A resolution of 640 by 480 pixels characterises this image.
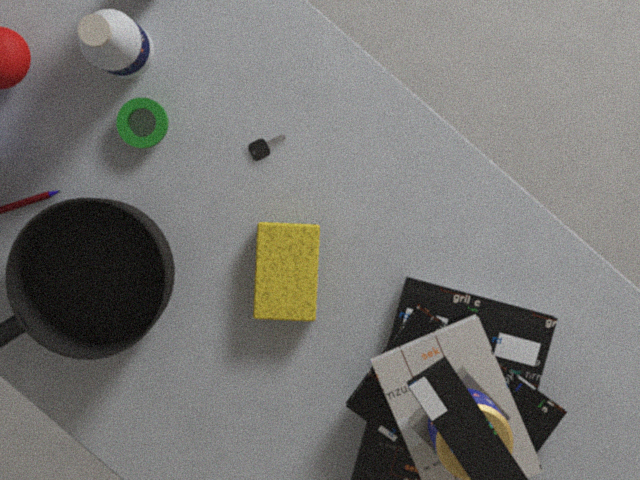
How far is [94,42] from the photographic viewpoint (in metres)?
1.334

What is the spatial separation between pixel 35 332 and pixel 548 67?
1.228 meters

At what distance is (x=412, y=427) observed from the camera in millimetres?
1458

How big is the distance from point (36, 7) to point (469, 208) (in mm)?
526

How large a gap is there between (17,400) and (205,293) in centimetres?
99.4

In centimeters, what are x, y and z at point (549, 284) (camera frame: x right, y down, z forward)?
(25.5, 4.9, 157.6)

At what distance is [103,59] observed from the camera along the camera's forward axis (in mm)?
1406

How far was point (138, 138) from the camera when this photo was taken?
1.550m

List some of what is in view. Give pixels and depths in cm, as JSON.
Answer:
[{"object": "key", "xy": [263, 147], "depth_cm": 156.6}]

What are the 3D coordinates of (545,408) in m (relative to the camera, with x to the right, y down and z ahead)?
(0.244, 0.182, 1.537)

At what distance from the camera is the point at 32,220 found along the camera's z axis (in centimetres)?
147.8

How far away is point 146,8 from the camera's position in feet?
5.126

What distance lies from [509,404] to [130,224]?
45.7 cm

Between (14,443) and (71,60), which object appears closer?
(71,60)

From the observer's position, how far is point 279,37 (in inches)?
61.57

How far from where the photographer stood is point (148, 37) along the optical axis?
1.530 meters

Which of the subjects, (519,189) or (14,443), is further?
(14,443)

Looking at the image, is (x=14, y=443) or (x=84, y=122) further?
(x=14, y=443)
